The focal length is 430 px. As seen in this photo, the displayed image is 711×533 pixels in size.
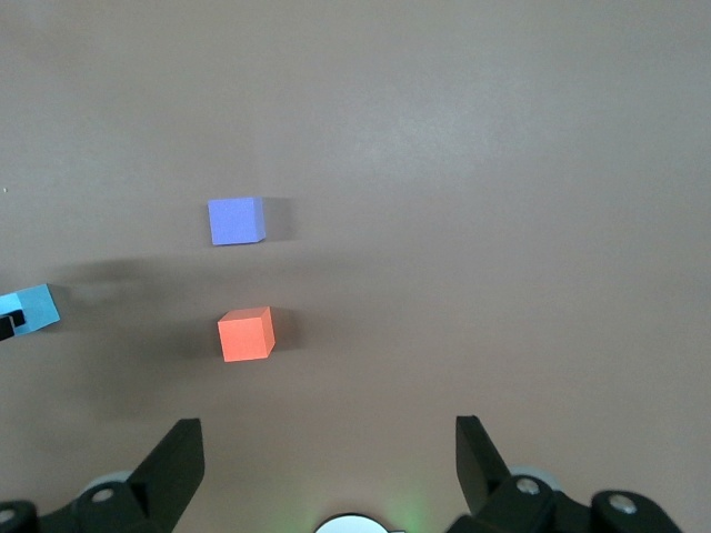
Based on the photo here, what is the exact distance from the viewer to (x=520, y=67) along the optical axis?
59.5 centimetres

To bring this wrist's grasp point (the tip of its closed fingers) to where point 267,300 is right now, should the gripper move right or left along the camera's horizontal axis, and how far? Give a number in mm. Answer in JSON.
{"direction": "left", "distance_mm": 128}

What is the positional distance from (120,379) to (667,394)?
0.873 meters

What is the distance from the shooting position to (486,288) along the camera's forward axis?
652 mm

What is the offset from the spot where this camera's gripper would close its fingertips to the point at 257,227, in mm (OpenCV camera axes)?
(-125, -115, 414)

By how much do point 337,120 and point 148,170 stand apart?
283mm

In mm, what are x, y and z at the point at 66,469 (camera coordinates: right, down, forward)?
(-482, 332, 703)

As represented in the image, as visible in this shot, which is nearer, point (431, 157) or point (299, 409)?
point (431, 157)

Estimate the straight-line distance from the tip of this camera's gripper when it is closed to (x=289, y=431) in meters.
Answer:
0.577

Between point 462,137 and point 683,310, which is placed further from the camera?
point 683,310

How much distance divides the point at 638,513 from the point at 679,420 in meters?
0.781

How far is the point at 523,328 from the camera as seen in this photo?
66.3 cm

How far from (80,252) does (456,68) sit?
611 mm

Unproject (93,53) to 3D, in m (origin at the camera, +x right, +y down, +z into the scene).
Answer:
(-0.368, -0.299, 0.592)

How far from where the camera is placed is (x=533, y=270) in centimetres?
64.7

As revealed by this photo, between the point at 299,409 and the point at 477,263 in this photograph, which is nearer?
the point at 477,263

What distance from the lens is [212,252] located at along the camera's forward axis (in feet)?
2.106

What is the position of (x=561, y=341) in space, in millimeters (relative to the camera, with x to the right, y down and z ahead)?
(317, 114, 667)

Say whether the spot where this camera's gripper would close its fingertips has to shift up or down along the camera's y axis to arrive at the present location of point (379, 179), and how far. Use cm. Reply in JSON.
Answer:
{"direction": "up", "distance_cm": 18.9}

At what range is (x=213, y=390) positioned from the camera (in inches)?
26.80

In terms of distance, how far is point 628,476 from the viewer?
710mm

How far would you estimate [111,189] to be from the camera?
62.5 cm

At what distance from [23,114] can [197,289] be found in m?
0.344

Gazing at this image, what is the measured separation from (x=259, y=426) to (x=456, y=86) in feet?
1.965

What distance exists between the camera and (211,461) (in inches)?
27.65
